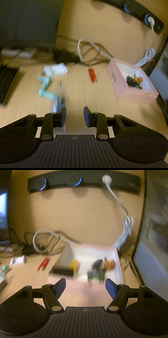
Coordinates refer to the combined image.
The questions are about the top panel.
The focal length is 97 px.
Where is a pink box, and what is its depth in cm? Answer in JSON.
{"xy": [117, 82], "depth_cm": 34.1}
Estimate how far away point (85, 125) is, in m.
0.23
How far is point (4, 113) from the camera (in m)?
0.20
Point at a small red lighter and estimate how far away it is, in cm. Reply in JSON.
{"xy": [92, 77], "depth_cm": 36.7}
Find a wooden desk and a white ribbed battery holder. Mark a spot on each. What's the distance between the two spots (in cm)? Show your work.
Wooden desk: at (100, 98), depth ~ 30.8 cm
White ribbed battery holder: at (55, 69), depth ~ 34.8 cm
Offset across the image ~ 18.3 cm
Depth offset = 34.8 - 30.8 = 4.0 cm
Distance = sqrt(offset across the image**2 + depth offset**2) = sqrt(18.3**2 + 4.0**2) = 18.7 cm
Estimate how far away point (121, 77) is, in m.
0.32
